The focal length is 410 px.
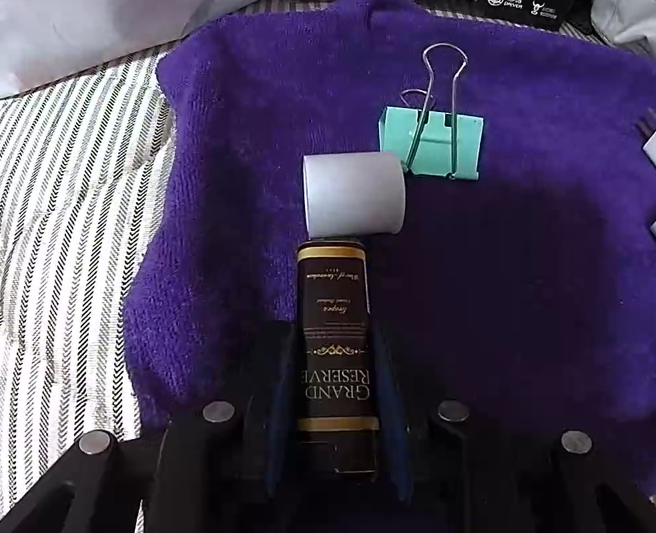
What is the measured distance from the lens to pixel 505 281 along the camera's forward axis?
0.144 meters

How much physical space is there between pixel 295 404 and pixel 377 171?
7.5 centimetres

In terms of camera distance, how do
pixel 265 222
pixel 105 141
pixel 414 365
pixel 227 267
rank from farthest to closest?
1. pixel 105 141
2. pixel 265 222
3. pixel 227 267
4. pixel 414 365

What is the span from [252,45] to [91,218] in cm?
10.0

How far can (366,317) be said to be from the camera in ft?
0.398

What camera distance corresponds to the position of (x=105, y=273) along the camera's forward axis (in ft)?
0.465

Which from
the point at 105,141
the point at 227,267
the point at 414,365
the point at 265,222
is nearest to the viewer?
the point at 414,365

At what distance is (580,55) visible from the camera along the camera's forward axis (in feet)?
0.571

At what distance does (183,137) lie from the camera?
0.415ft

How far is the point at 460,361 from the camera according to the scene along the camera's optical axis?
131 mm

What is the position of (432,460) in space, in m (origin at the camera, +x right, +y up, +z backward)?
(0.020, -0.038, -0.071)

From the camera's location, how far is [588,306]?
5.58 inches

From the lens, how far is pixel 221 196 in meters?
0.127

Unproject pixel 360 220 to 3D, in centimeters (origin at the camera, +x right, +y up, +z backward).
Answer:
(1.0, 1.5, -12.9)

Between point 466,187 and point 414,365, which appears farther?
point 466,187

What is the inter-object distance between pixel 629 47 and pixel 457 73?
0.625 ft

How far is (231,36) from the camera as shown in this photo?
15.0 cm

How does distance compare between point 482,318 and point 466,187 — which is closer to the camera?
point 482,318

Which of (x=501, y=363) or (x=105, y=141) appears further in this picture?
(x=105, y=141)

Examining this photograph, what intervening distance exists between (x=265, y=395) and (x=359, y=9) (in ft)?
0.521

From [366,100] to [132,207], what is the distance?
110 millimetres

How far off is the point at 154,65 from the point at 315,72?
0.098m

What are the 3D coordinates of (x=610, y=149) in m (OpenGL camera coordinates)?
(0.156, 0.061, -0.180)
